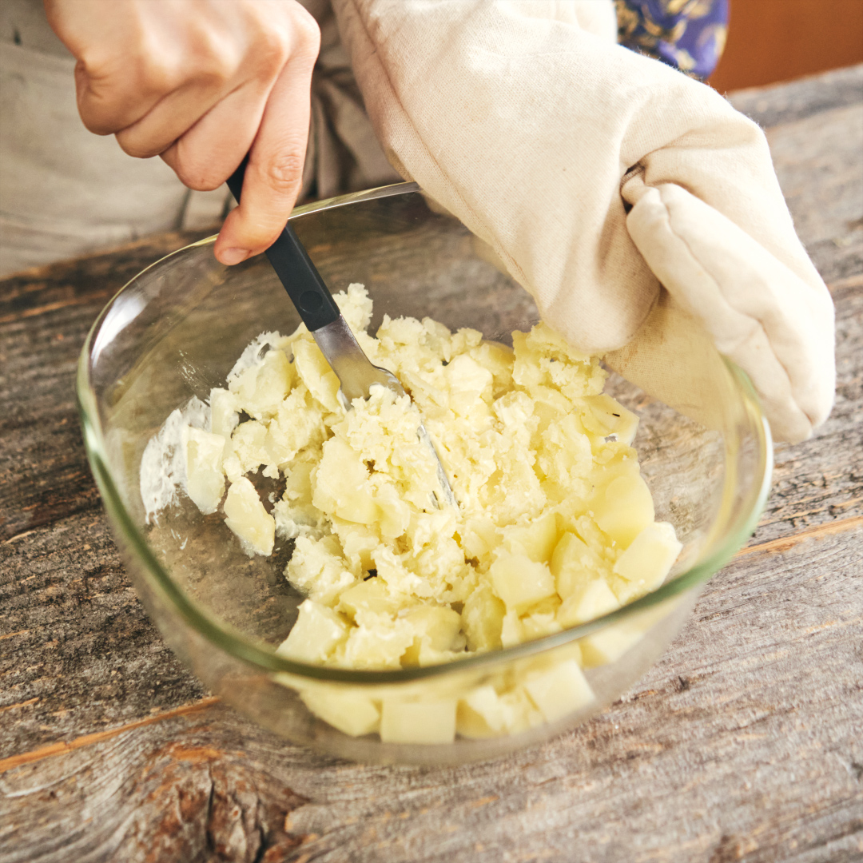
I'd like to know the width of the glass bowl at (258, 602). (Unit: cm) Something like 23.3 centimeters.
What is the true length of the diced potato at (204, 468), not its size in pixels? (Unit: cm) 3.2 centimeters, roughly.
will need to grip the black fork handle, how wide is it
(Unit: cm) 1.3 centimeters, roughly.
